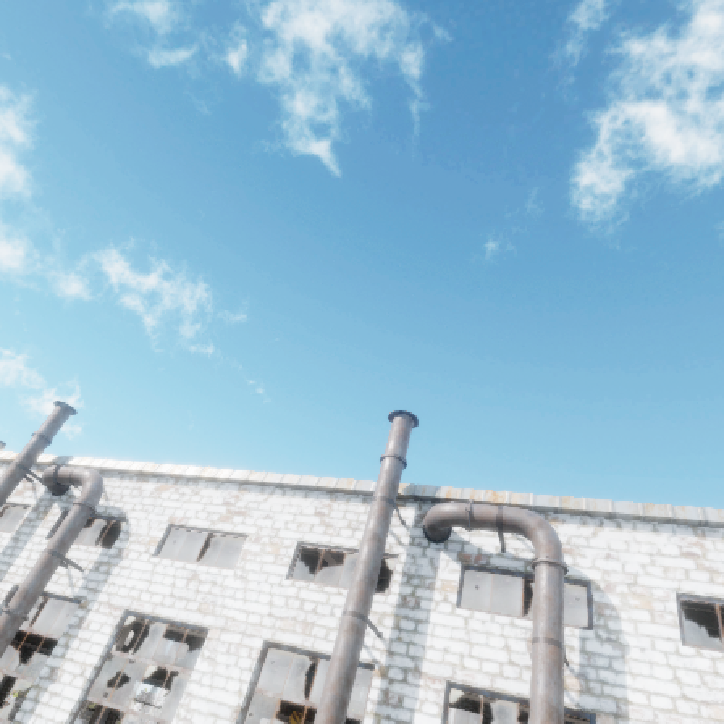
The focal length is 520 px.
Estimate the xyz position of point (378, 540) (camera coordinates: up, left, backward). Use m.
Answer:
(-4.30, -0.41, -12.26)

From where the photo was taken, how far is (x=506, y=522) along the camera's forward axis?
1167cm

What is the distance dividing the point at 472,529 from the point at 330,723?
502 centimetres

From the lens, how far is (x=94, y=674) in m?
13.4

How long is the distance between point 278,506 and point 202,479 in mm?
3073

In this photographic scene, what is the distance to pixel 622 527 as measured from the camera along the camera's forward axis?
39.5 feet

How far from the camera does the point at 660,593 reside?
429 inches

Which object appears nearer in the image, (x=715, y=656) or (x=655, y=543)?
(x=715, y=656)

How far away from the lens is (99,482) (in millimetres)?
16435

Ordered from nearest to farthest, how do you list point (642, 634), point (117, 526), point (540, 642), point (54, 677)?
1. point (540, 642)
2. point (642, 634)
3. point (54, 677)
4. point (117, 526)

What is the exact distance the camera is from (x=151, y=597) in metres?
14.3

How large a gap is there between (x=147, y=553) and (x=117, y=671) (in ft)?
73.1

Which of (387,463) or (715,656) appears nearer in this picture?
(715,656)

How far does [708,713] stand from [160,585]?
42.6 feet

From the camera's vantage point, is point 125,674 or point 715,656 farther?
point 125,674

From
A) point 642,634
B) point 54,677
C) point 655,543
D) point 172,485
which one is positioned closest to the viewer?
point 642,634

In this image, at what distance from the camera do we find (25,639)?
114ft

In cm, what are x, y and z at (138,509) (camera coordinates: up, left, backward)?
(-484, 720, -1663)

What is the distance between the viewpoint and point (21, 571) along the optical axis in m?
16.2

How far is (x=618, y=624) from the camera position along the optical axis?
35.2 feet

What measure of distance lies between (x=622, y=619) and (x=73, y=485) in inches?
637

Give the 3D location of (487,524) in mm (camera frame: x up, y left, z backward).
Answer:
(-3784, -2878, -11837)

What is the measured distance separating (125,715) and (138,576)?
3266 inches
